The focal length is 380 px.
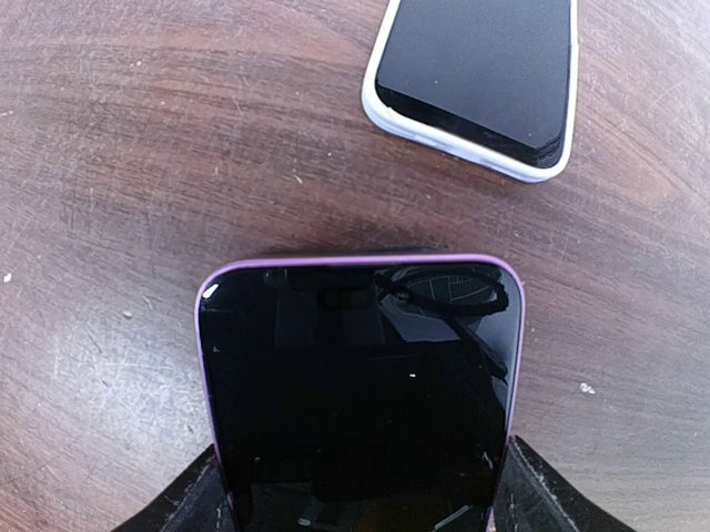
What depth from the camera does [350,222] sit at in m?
0.114

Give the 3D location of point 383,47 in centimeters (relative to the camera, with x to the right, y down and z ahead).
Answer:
(0.7, -7.0, 10.8)

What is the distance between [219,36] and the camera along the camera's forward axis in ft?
0.369

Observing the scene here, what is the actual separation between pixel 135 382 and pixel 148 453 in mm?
25

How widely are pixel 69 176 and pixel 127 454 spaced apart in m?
0.098

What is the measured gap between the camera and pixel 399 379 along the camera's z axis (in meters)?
0.076

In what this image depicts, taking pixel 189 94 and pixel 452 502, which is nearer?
pixel 452 502

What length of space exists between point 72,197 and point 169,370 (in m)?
0.069

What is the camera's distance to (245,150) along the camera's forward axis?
0.111 metres

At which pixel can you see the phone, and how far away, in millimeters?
(361, 371), 75 millimeters

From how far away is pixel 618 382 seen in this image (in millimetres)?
123

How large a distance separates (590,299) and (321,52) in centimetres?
13.3

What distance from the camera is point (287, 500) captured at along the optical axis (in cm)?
7.7

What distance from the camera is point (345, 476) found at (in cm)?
7.7

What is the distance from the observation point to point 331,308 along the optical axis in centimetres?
7.3

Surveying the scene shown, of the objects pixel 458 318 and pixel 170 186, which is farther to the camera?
pixel 170 186

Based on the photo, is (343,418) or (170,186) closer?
(343,418)

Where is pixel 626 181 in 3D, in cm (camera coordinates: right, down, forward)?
(11.3, -3.5, 13.0)
